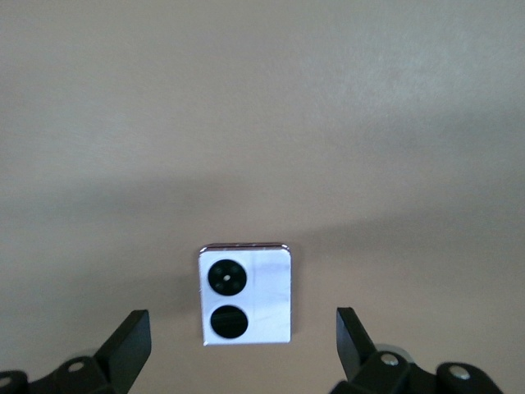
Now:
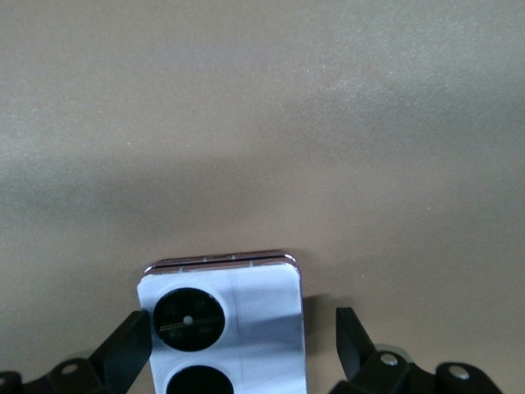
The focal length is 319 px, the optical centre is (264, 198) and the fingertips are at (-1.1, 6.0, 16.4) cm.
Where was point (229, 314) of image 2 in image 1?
[249, 276]
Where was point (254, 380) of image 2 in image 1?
[261, 316]
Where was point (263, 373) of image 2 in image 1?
[266, 312]
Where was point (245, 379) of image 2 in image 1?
[256, 315]
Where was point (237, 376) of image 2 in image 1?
[251, 313]
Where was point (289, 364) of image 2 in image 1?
[282, 307]
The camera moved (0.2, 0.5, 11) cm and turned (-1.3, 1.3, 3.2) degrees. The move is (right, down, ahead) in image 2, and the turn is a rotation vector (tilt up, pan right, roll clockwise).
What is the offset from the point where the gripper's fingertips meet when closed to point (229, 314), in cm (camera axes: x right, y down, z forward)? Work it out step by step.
In image 1: (249, 276)
Lens distortion: small
Corrected for the turn = (249, 276) rotated by (1.3, -1.3, -3.2) degrees = (246, 269)
Shift in y = 269 - 314 = -45 px
Pixels from centre = 269 - 198 = 71 px
Depth = (focal length * move down - pixels from centre * move ahead) / shift = (319 * 0.5 - 71 * 11) / (-45) = (159.5 - 781) / (-45) = -621.5 / (-45) = 13.8 cm
Right of the camera = (x - centre x) * depth / focal length = (229 - 264) * 13.8 / 319 = -1.5 cm
Down from the camera = (y - centre y) * depth / focal length = (314 - 198) * 13.8 / 319 = 5.0 cm
From the fingertips = (right, down, depth) - fingertips = (-1.5, 5.0, 13.8) - (-1.1, 6.0, 16.4) = (-0.4, -1.0, -2.6) cm
Is that point where the fingertips would close? maybe
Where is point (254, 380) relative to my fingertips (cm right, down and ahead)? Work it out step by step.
In image 1: (261, 316)
Lens distortion: small
Corrected for the turn = (261, 316) rotated by (1.3, -1.3, -3.2) degrees = (260, 308)
Shift in y = 308 - 380 = -72 px
Pixels from centre = 308 - 198 = 110 px
Depth = (focal length * move down - pixels from centre * move ahead) / shift = (319 * 0.5 - 110 * 11) / (-72) = (159.5 - 1210) / (-72) = -1050.5 / (-72) = 14.6 cm
Right of the camera = (x - centre x) * depth / focal length = (254 - 264) * 14.6 / 319 = -0.5 cm
Down from the camera = (y - centre y) * depth / focal length = (380 - 198) * 14.6 / 319 = 8.3 cm
From the fingertips = (right, down, depth) - fingertips = (-0.5, 8.3, 14.6) - (-1.1, 6.0, 16.4) = (0.6, 2.3, -1.8) cm
Is that point where the fingertips would close? no
